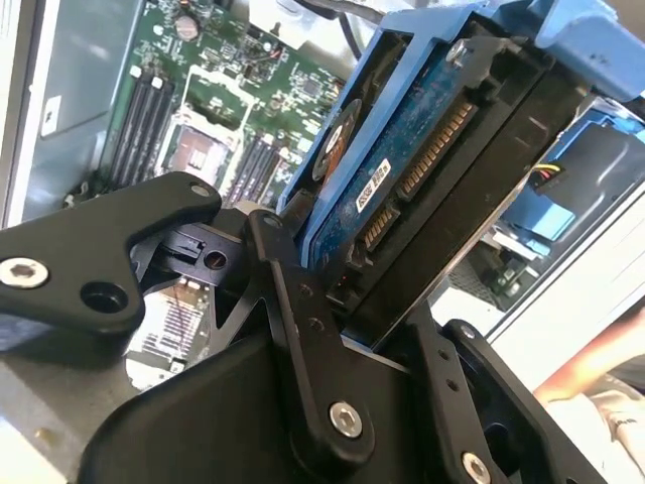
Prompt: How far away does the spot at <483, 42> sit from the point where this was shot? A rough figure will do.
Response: Approximately 8 cm

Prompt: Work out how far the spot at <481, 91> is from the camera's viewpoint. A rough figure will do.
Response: Approximately 8 cm

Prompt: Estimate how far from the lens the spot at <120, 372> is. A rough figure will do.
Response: Approximately 6 cm

